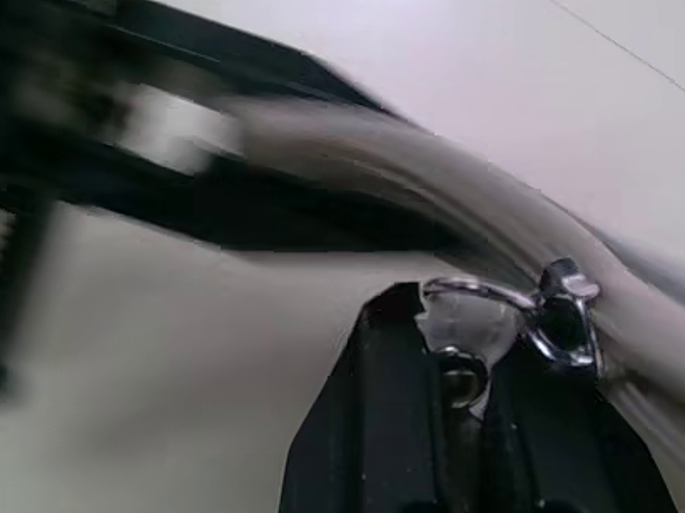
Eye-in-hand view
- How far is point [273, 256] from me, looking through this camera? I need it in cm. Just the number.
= 9.4
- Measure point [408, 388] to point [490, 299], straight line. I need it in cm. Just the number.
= 1.5
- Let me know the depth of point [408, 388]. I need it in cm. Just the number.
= 6.7
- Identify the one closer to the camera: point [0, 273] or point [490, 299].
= point [490, 299]
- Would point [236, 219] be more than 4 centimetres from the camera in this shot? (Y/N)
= Y.
